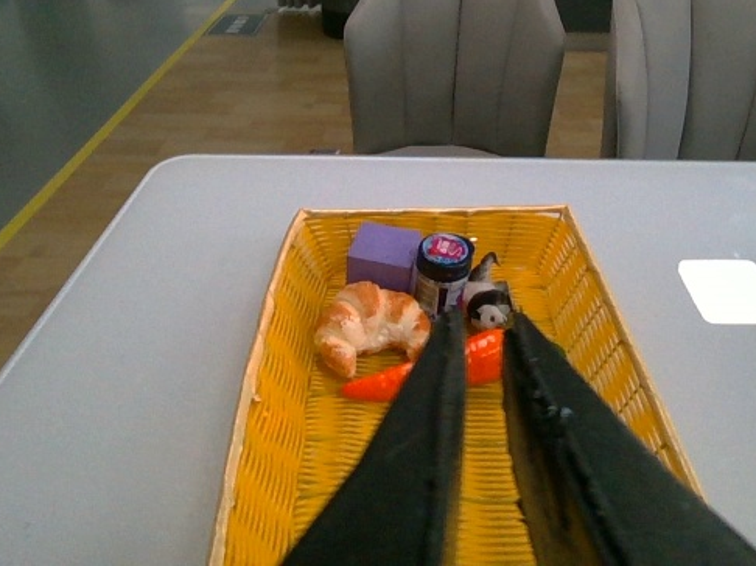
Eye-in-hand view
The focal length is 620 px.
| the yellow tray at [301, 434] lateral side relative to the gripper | Left. |
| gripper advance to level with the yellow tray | 22.8cm. |
